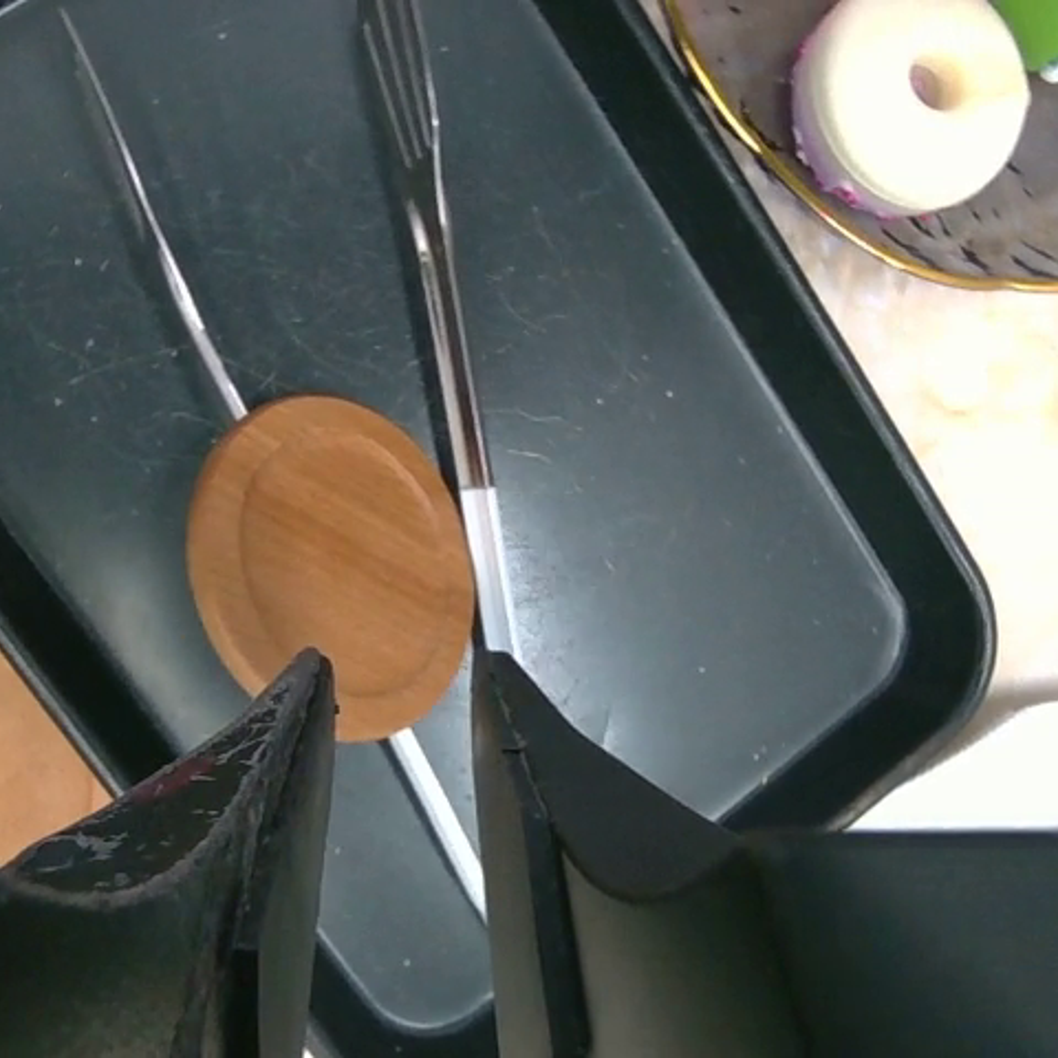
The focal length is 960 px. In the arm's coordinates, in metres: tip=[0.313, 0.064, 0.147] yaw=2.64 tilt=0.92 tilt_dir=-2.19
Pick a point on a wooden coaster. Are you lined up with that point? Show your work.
Wooden coaster: pixel (325, 530)
Spot straight below the gripper: (356, 630)
Offset right in the image ≈ -0.008 m
Offset up in the image ≈ 0.025 m
Image right, in the arm's axes = (cos(yaw), sin(yaw)) = (cos(2.64), sin(2.64)) = (-0.877, 0.481)
Image up, in the arm's axes = (-sin(yaw), cos(yaw)) = (-0.481, -0.877)
Move = offset right × image right + offset up × image up = -0.008 × (-0.877, 0.481) + 0.025 × (-0.481, -0.877) = (-0.005, -0.026) m
Target = tip + move = (0.313, 0.064) + (-0.005, -0.026) = (0.308, 0.038) m
Length of the move = √((-0.005)² + (-0.026)²) = 0.026 m
Lined up (within 0.02 m)? 0.026 ≥ 0.02, so no
